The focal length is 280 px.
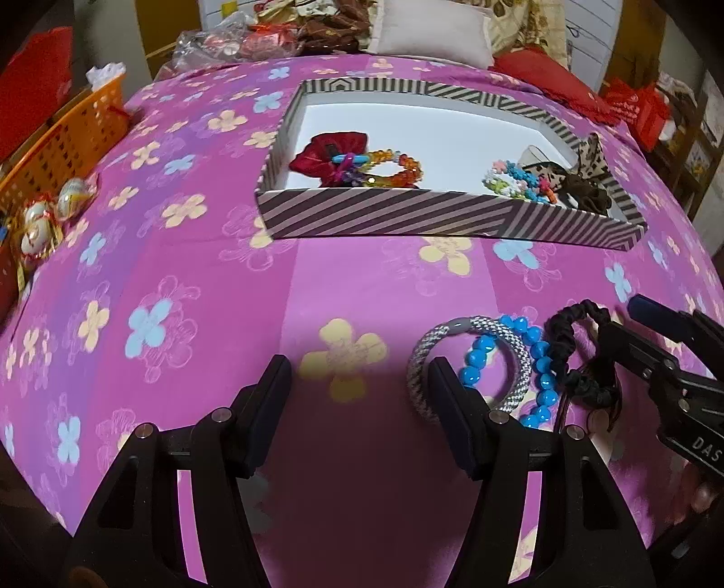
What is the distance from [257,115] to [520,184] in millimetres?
292

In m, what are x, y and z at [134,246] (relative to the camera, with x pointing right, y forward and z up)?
(-0.176, 0.165, 0.039)

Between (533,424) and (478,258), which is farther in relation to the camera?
(478,258)

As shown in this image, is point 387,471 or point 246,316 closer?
point 387,471

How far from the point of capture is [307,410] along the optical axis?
11.6 cm

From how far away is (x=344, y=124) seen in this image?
0.243 meters

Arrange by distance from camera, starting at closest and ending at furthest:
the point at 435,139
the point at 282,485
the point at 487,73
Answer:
the point at 282,485 → the point at 435,139 → the point at 487,73

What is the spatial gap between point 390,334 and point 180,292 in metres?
0.125

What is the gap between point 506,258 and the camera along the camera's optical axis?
162 mm

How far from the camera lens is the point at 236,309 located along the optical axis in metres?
0.140

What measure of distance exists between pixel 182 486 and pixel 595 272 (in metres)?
0.300

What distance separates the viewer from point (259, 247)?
0.162m

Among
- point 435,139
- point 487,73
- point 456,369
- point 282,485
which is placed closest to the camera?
point 282,485

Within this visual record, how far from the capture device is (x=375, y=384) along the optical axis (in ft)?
0.402

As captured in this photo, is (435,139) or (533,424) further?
(435,139)

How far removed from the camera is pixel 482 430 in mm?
71

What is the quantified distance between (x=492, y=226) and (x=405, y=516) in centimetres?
16.6

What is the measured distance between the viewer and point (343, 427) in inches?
4.41

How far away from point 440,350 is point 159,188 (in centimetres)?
27.3

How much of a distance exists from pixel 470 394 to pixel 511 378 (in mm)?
52

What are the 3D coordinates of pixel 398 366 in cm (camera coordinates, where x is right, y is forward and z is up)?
(1.9, 12.7, -3.3)

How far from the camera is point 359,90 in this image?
258 millimetres

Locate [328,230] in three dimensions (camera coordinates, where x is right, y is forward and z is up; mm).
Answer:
(-17, 160, 38)
